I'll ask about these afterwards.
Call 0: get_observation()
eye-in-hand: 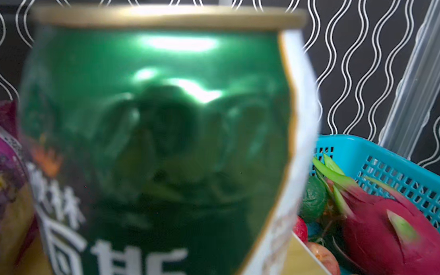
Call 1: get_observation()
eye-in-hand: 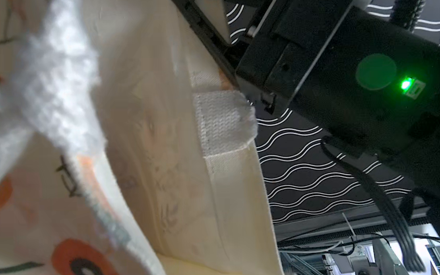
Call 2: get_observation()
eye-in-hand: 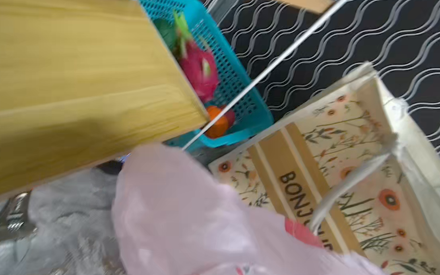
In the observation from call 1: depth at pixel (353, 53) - 14 centimetres
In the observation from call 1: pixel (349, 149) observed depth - 16 centimetres
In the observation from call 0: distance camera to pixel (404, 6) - 47 centimetres
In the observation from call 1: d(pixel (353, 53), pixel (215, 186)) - 11 centimetres
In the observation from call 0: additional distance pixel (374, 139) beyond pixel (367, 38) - 9 centimetres
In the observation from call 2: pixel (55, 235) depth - 30 centimetres
